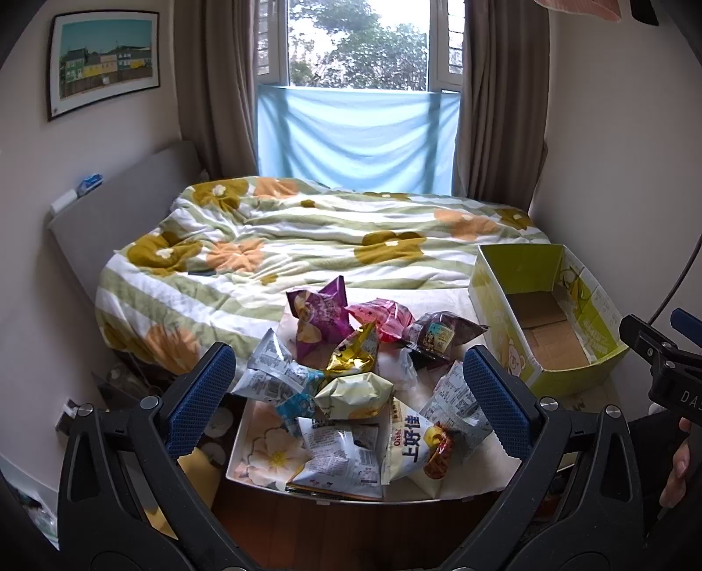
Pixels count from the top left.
**The surface at (492,317) and the surface at (174,193): which is further from the camera?**
the surface at (174,193)

**Estimate how far from the lens the surface at (452,106) is.**
approx. 133.1 cm

**How far back from the lens is the surface at (152,305)?**
approx. 71.0 cm

